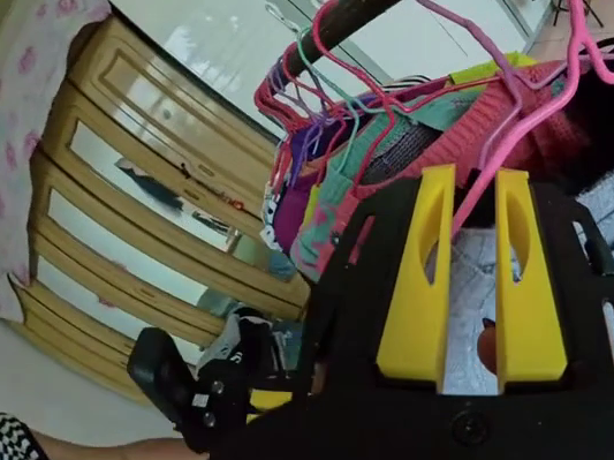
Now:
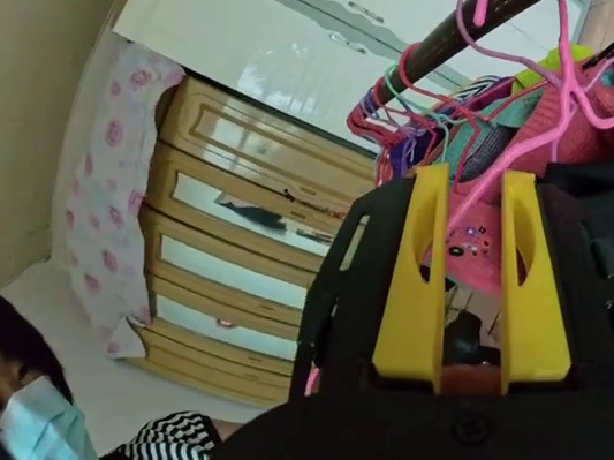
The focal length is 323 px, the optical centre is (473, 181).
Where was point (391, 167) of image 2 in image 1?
[290, 155]
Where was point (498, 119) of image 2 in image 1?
[420, 116]
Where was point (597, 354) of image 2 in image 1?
on the gripper
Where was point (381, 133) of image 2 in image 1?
[288, 115]
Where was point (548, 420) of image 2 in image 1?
on the gripper
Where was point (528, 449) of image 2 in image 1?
on the gripper
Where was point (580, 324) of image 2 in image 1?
on the gripper
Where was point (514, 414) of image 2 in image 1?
on the gripper
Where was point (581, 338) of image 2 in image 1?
on the gripper
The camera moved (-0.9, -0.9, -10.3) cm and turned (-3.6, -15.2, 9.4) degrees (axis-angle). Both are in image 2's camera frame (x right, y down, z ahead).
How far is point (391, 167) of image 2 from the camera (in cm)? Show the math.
Same point in image 1: (290, 155)
Lens distortion: too large to triangulate
Estimated depth ≈ 95.1 cm
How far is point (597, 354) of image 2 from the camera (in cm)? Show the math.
Same point in image 1: it moves with the camera, so can't triangulate
Estimated depth ≈ 6.2 cm
